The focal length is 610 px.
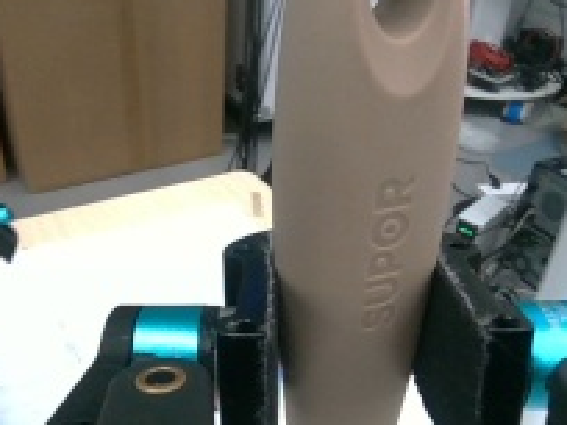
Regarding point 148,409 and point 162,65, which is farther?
point 162,65

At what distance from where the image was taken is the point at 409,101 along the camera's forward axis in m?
0.074

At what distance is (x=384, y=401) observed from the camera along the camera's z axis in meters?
0.103

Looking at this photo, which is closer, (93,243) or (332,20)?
(332,20)

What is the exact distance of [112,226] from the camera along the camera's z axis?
0.750 m

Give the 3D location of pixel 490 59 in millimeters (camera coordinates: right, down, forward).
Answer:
(953, -699, 2834)

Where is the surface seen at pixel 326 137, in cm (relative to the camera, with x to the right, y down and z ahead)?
(0.5, -0.9, 7.6)

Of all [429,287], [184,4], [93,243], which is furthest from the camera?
[184,4]

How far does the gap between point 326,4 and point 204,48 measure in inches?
82.81

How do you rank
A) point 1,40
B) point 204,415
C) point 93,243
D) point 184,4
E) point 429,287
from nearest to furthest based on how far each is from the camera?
point 204,415
point 429,287
point 93,243
point 1,40
point 184,4

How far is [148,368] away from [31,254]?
0.658 meters

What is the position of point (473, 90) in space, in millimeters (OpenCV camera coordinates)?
(870, -555, 2808)

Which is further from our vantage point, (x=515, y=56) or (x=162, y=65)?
(x=515, y=56)

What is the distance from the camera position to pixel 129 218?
770 mm

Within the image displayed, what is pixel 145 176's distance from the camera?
84.33 inches

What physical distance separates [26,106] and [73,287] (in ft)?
4.568

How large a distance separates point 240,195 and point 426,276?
0.765 metres

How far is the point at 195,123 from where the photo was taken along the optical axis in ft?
7.215

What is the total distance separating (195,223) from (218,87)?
1.516 meters

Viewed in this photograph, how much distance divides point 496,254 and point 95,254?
1.400 meters

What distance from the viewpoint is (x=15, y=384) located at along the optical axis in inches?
20.06

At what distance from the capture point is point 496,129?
2757mm

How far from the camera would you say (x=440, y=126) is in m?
0.078
